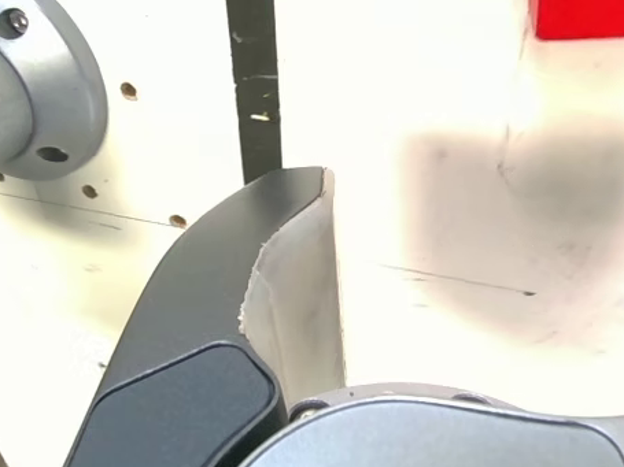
Depth-wise, which is further back, the surface at [69, 49] or the surface at [557, 464]? Answer: Probably the surface at [69, 49].
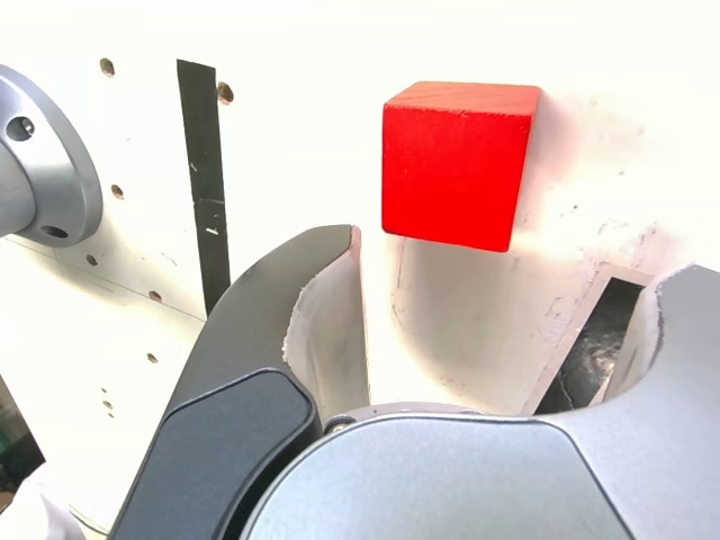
Depth-wise, which is further back, the surface at [335, 183] or the surface at [493, 70]? Answer: Probably the surface at [335, 183].
